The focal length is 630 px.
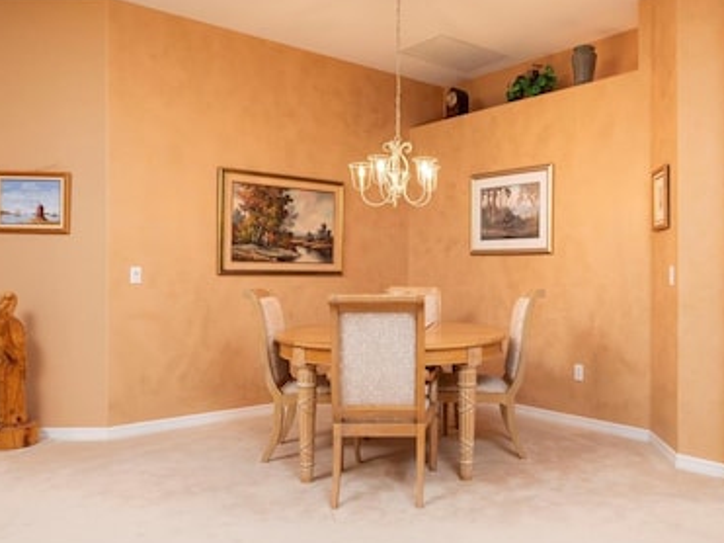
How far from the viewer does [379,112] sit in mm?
5644

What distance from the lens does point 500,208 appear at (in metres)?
4.97

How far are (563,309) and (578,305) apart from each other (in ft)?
0.47

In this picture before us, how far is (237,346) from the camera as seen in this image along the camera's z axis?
16.2 ft

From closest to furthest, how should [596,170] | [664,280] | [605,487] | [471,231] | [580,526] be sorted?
[580,526] < [605,487] < [664,280] < [596,170] < [471,231]

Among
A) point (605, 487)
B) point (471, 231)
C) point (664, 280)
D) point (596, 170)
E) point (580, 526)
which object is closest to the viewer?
point (580, 526)

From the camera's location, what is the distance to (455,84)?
593cm

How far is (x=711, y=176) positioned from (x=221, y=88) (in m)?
3.47

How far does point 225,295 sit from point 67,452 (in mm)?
1418

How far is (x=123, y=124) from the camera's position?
14.7 ft

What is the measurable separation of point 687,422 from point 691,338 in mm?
462

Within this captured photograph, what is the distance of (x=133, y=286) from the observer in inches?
179

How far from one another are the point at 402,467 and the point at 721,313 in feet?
6.24

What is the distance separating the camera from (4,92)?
4447mm

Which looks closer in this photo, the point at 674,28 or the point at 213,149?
the point at 674,28

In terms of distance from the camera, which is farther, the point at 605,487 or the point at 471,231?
the point at 471,231

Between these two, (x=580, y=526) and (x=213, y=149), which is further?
(x=213, y=149)

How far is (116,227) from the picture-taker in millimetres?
4478

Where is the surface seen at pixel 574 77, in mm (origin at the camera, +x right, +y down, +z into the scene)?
(1614, -1476, 4584)

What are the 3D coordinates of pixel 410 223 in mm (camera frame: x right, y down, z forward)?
(466, -443, 5814)

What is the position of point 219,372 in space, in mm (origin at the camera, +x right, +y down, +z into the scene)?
(-1016, 736, 4833)

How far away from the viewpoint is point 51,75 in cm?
443

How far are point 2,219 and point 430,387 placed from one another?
3003 millimetres
